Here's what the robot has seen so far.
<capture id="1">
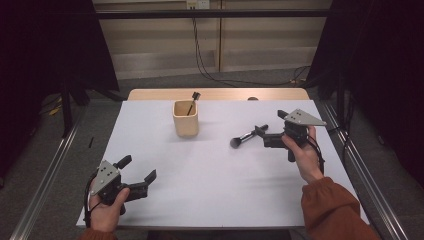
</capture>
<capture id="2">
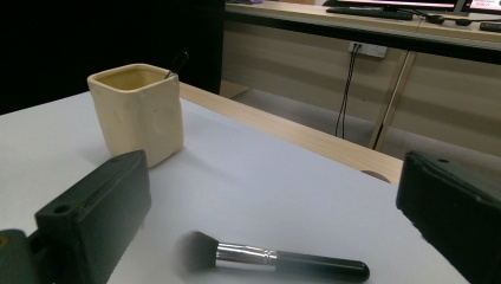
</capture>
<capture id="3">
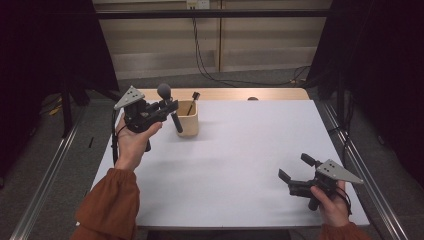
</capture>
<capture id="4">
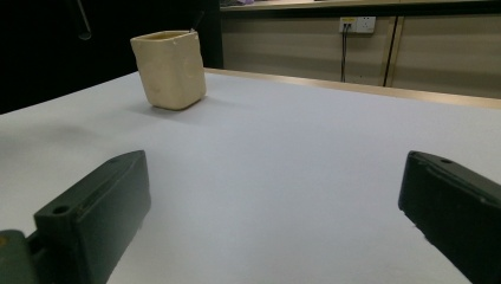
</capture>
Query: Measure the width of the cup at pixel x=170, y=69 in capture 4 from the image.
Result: Approximately 0.098 m
